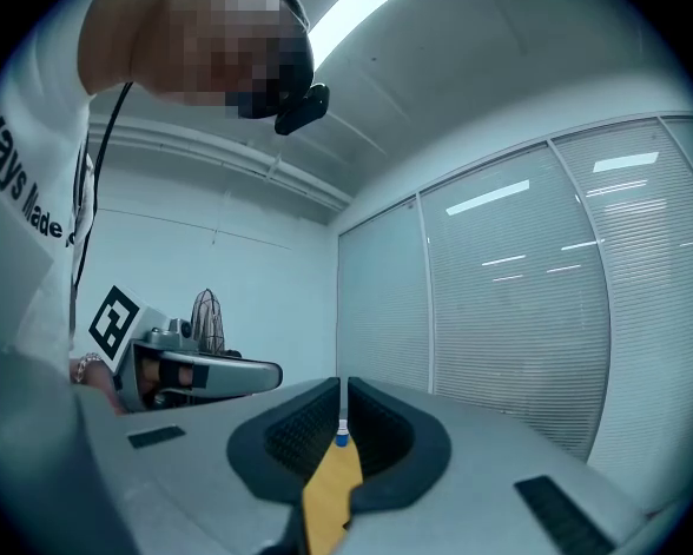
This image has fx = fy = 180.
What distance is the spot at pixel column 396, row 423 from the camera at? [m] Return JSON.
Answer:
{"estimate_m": 0.06}
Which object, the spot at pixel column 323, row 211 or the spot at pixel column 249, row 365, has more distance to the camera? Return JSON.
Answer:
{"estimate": "spot at pixel column 323, row 211"}
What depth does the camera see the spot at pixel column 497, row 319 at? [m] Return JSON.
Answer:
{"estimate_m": 0.87}
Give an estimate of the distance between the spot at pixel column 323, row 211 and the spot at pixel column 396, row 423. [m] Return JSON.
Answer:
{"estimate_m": 2.70}
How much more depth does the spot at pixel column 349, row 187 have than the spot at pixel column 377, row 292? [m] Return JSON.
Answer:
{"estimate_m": 0.66}
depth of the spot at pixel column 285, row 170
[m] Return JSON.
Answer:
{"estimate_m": 1.61}
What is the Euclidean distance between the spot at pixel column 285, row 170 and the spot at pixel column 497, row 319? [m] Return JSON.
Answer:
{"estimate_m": 2.15}
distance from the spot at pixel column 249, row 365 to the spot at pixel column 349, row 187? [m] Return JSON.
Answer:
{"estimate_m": 2.52}
